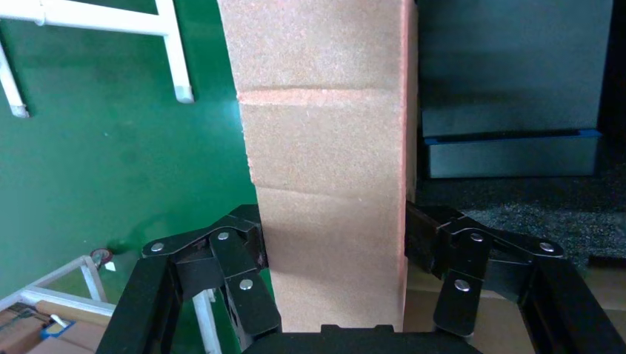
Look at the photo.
farther one between the surface at x=59, y=224 and the surface at x=590, y=30	surface at x=59, y=224
camera range to the surface at x=504, y=20 (cm)	32.4
depth order the surface at x=75, y=15 vs the surface at x=212, y=49 - farther	surface at x=212, y=49
extra camera distance the surface at x=176, y=118 compared to the surface at x=495, y=104 (cm)	96.9
point-to-point distance the surface at x=495, y=104–the surface at x=176, y=118 (cm)	123.8
estimated 3D distance, the surface at x=504, y=20 to the surface at x=212, y=49 (cm)	102.5
